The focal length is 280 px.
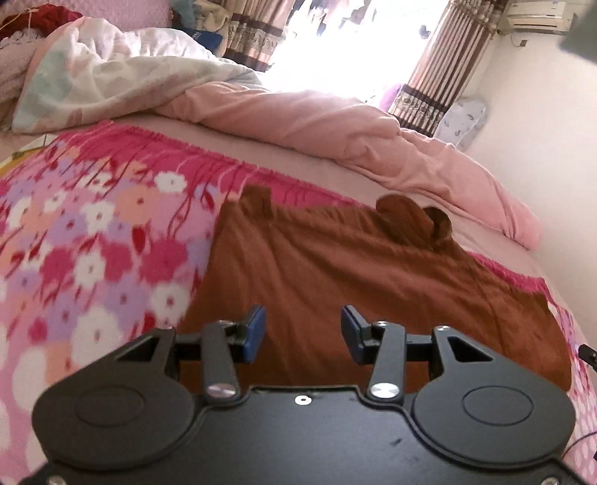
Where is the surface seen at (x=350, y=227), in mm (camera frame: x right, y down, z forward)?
(61, -21, 365)

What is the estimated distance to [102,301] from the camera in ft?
0.607

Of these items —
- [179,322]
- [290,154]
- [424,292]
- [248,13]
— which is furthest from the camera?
[248,13]

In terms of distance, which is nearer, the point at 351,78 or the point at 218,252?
the point at 218,252

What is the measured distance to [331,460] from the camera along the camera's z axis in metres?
0.040

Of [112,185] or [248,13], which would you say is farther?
[248,13]

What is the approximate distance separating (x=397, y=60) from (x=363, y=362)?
311.6 centimetres

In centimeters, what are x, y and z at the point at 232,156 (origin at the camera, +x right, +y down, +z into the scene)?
(-13.9, -16.6, 50.5)

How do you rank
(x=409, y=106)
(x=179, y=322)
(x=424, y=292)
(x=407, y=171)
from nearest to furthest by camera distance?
(x=179, y=322)
(x=424, y=292)
(x=407, y=171)
(x=409, y=106)

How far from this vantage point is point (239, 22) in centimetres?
164.4

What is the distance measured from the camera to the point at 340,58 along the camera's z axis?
2.494 metres

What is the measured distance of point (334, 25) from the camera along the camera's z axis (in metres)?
2.307

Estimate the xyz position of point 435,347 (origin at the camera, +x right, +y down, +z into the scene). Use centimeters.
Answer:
(4.4, 3.5, 8.1)

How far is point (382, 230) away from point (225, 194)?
0.741ft

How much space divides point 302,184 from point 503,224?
81.2 centimetres

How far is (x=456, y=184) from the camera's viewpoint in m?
0.799

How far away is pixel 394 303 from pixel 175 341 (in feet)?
0.643

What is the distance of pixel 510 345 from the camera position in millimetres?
235

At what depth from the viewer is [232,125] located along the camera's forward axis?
0.572 metres

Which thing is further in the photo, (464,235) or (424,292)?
(464,235)

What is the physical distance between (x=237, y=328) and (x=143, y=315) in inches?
5.65

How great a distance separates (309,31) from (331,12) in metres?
0.337

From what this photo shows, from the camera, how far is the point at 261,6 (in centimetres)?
159.0
